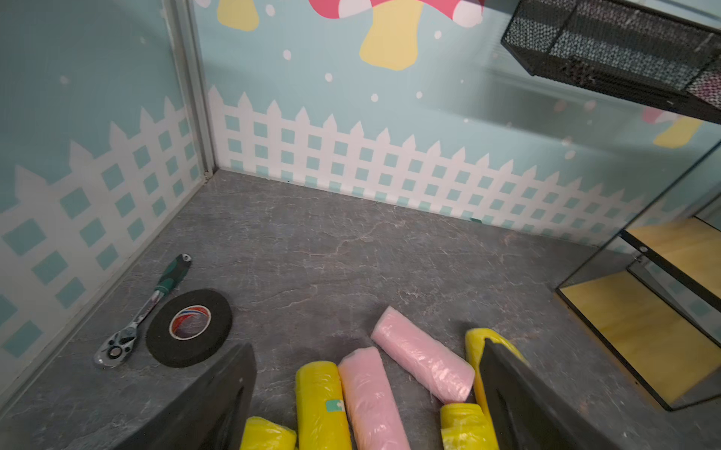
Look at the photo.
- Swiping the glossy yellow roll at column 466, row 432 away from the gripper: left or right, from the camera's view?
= right
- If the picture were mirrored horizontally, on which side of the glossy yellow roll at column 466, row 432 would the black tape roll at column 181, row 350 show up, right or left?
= right
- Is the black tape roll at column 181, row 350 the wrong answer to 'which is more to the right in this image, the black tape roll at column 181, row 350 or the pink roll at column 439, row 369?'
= yes
